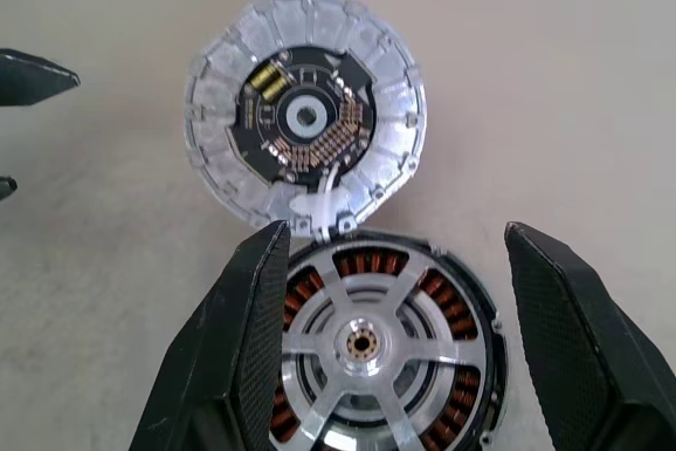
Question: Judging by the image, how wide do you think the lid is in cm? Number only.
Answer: 8.4

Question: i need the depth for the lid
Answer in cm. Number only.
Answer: 16.2

